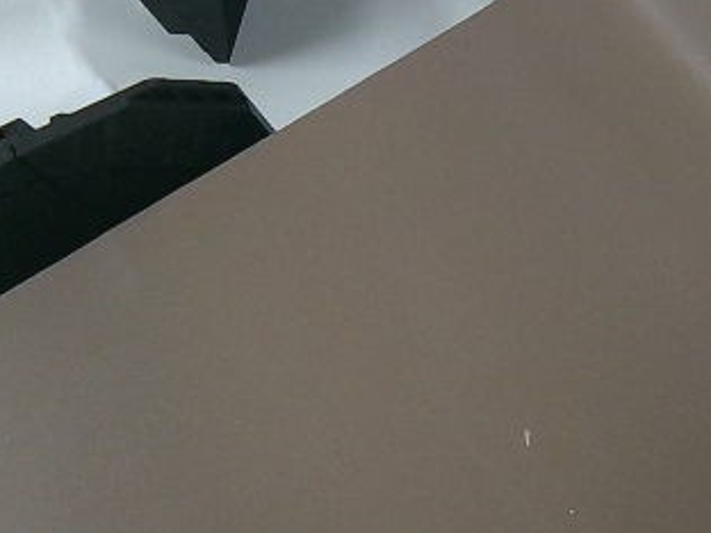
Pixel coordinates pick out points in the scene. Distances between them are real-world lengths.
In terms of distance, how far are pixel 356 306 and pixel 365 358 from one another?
2.6 centimetres

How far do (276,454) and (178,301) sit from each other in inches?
3.72

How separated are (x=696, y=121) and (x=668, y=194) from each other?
38 mm

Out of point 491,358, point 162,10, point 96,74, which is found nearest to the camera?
point 491,358

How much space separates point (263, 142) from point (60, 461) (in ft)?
0.60

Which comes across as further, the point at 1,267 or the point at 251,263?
the point at 1,267

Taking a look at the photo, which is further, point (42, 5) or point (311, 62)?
point (42, 5)

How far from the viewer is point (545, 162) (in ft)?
1.64

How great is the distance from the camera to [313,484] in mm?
482

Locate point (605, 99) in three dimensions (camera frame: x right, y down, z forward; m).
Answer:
(0.119, -0.080, 0.501)

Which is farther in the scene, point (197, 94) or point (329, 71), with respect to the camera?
point (329, 71)

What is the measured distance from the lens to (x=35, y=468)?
0.53 metres

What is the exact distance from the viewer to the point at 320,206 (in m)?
0.53

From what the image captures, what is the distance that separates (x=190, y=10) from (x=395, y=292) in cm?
24.2

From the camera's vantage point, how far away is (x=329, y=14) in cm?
68.6

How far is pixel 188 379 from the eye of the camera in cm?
51.7

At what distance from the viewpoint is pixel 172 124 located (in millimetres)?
542

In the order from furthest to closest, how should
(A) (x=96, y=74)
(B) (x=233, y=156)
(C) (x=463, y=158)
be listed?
(A) (x=96, y=74), (B) (x=233, y=156), (C) (x=463, y=158)

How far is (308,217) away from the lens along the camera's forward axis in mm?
526

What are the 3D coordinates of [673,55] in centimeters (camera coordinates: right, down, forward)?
(15.2, -10.1, 49.7)

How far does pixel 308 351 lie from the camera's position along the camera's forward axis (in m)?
0.50

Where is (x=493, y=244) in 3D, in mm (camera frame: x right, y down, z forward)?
(65, -10, 494)

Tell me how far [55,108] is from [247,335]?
0.29 metres
